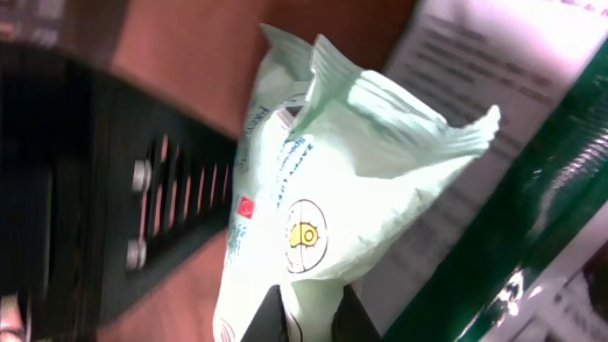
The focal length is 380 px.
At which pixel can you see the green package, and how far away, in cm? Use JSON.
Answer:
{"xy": [539, 213], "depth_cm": 8.8}

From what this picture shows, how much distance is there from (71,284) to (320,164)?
0.207ft

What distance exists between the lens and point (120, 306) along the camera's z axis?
99 millimetres

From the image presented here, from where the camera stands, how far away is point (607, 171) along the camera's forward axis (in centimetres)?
8.0

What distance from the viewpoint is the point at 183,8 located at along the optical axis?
9.31 inches

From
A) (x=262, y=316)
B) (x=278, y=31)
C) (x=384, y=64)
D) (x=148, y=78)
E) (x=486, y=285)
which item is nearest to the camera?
(x=262, y=316)

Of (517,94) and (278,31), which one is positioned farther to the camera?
(278,31)

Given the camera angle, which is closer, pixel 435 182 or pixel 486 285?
pixel 435 182

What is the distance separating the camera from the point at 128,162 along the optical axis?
0.300ft

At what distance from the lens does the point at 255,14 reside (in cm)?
18.4

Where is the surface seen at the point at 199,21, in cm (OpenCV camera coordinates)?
(-6.1, -8.8, 22.2)

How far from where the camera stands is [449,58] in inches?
4.39

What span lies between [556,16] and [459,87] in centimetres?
2.7

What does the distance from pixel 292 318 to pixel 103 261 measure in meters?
0.049

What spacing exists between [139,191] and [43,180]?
23 mm

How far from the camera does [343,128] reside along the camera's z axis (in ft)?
0.295

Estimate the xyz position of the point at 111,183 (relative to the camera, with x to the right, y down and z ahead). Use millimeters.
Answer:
(-45, 3, 88)

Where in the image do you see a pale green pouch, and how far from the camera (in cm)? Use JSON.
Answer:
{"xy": [318, 191], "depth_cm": 8.3}

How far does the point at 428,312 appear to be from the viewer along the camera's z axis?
10.6cm
